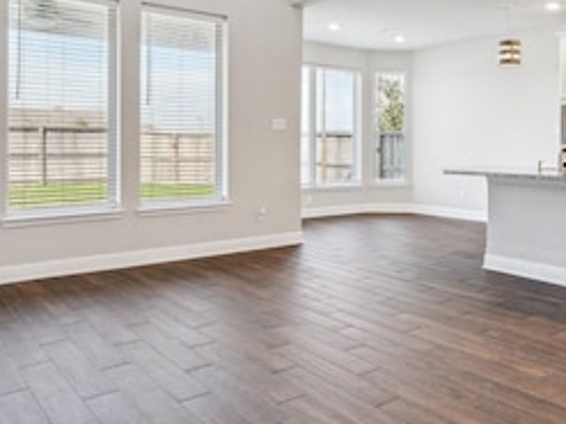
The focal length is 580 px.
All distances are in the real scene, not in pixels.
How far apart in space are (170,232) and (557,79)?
17.3ft

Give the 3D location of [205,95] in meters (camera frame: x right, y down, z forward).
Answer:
(-0.75, -1.24, 6.09)

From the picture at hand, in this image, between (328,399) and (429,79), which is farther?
(429,79)

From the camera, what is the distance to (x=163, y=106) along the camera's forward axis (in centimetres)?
586

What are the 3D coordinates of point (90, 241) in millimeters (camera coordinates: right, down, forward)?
(-1645, 221, 5557)

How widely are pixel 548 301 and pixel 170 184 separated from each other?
369cm

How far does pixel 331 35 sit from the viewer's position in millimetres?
8184

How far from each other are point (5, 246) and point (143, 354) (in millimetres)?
2361

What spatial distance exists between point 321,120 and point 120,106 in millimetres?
4130

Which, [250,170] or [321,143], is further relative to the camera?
[321,143]

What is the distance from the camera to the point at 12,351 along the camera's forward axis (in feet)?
11.7

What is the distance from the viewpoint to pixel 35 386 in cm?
306

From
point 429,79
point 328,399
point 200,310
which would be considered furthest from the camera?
point 429,79

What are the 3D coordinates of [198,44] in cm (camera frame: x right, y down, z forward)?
(-81, -174, 598)

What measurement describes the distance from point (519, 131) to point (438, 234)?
205 centimetres

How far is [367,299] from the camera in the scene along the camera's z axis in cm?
432

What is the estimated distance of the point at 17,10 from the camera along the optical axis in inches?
200

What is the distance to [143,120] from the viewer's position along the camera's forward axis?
5753 mm

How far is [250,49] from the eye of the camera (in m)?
6.19

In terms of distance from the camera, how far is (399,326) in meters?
3.68

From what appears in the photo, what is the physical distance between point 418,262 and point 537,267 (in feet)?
3.95

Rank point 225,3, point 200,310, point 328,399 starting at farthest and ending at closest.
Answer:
1. point 225,3
2. point 200,310
3. point 328,399

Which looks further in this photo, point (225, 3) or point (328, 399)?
point (225, 3)
